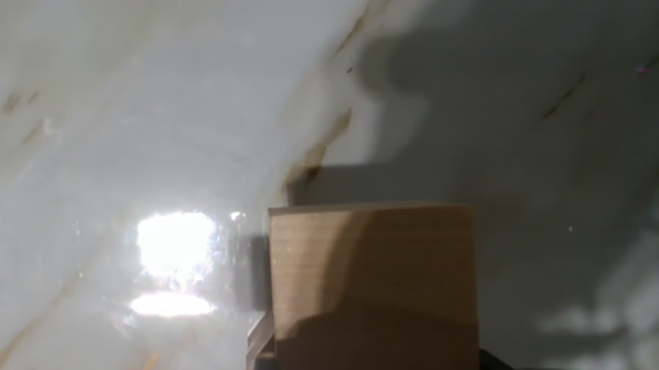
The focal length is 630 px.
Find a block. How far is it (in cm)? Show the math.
Location: (370, 303)
Opposite edges: (273, 311), (475, 304)
Apparent span = √((475 - 273)² + (311 - 304)²) = 202 px
Physical span ≈ 6.0 cm
Distance from the camera = focal length · physical span / apparent span = 630 · 6.0 / 202 = 18.7 cm
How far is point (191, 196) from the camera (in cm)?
30.2
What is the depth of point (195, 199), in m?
0.30
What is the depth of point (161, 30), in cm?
29.8
